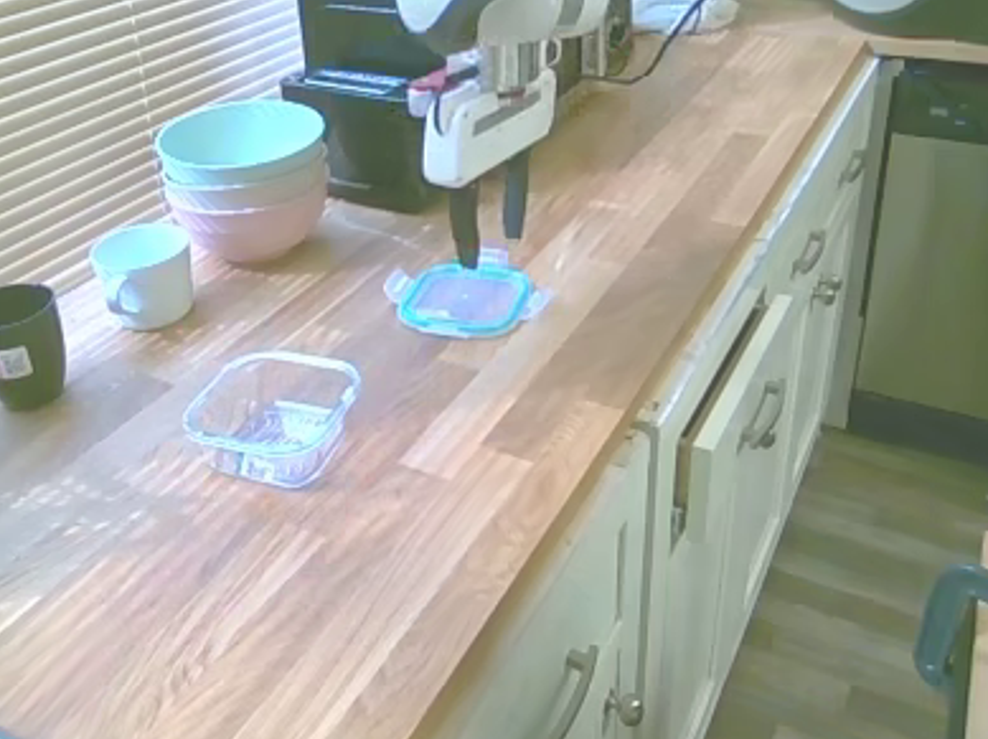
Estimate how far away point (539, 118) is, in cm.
97.9
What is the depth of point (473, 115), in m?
0.867
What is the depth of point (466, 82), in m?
0.870
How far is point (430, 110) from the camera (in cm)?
85.8
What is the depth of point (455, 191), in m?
0.910
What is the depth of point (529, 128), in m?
0.965
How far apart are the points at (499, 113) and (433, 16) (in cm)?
19.1
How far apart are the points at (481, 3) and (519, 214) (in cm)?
33.5
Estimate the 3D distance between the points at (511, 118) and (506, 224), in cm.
13.1
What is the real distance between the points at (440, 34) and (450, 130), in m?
0.121
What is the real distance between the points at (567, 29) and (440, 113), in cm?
12.9
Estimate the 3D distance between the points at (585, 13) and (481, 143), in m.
0.159
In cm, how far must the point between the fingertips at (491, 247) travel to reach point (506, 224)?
4.2
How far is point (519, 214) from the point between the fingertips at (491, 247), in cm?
4.7
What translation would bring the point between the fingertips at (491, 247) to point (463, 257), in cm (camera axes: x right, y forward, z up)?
-2.9, -3.8, -0.9
